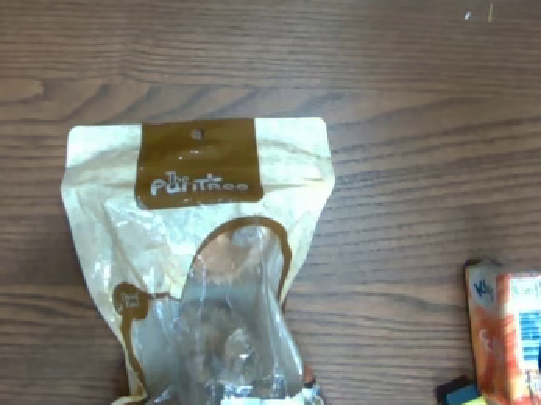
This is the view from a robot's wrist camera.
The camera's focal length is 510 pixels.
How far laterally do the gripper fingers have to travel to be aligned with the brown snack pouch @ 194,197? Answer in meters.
left 0.028 m
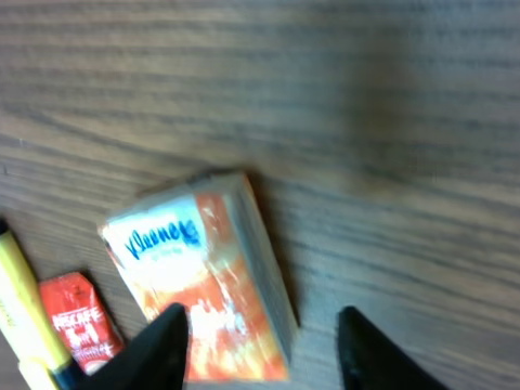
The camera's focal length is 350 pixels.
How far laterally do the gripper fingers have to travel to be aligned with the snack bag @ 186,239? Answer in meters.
left 0.024 m
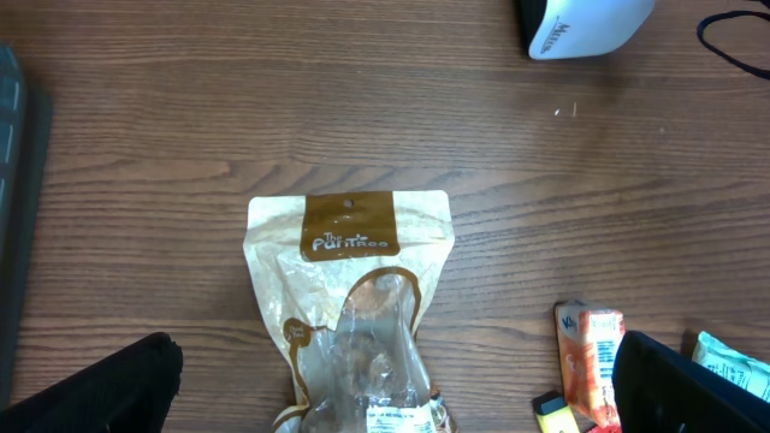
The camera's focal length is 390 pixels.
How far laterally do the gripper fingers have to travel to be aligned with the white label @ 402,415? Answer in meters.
right 0.012 m
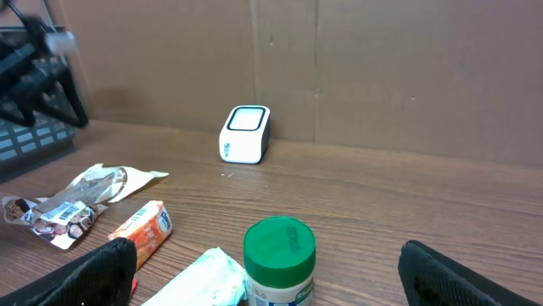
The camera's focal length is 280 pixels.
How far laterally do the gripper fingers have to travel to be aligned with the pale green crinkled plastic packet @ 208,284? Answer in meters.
left 0.060 m
